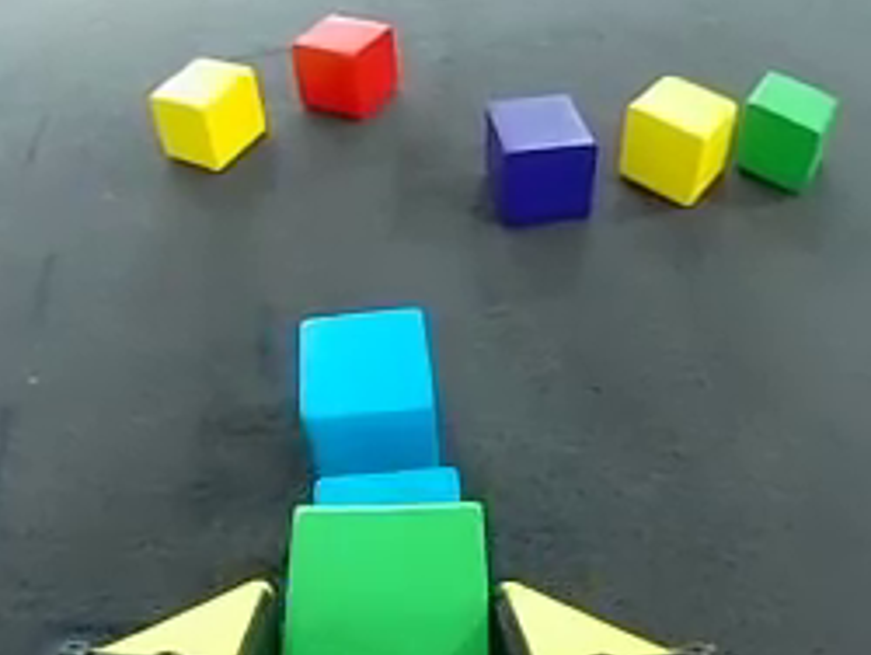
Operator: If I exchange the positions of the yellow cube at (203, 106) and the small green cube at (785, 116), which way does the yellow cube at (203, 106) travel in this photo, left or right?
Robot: right
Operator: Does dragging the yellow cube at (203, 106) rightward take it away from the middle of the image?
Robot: no
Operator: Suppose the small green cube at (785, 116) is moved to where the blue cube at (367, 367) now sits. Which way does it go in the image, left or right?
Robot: left
